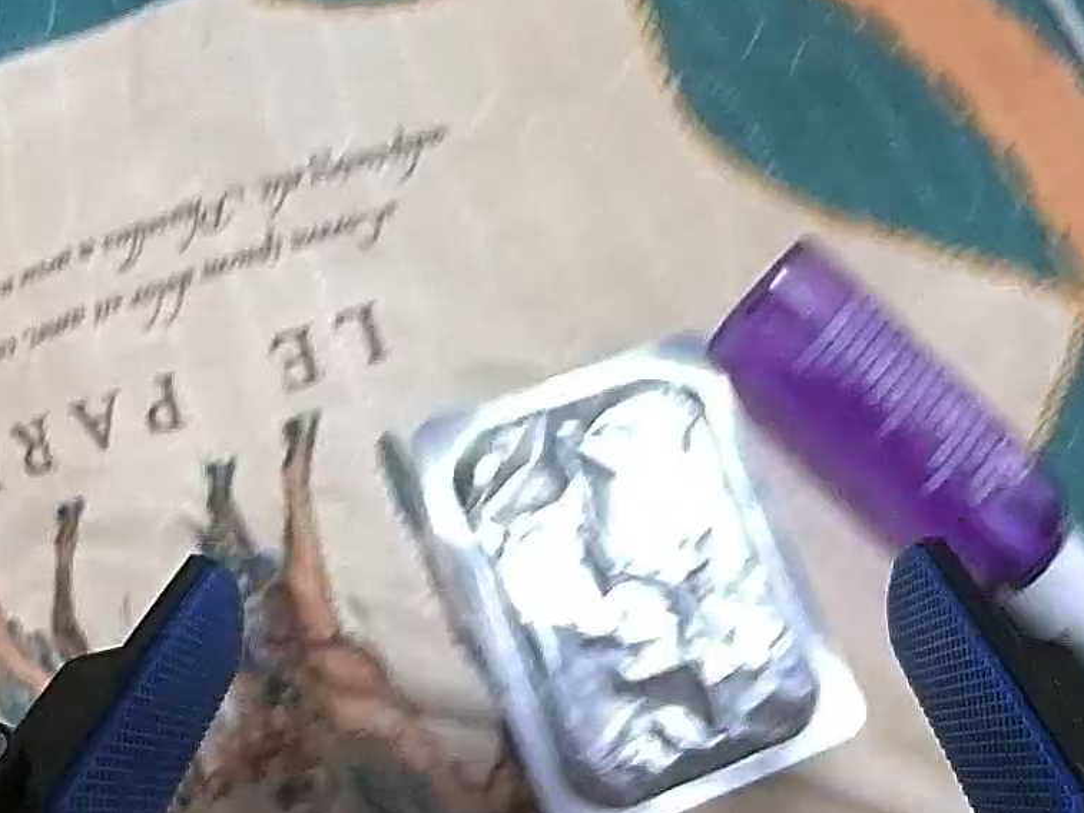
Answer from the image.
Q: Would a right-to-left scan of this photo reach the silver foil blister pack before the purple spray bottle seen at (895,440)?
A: no
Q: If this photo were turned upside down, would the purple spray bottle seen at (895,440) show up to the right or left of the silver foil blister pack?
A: left
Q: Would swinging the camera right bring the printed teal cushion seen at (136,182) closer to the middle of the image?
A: no
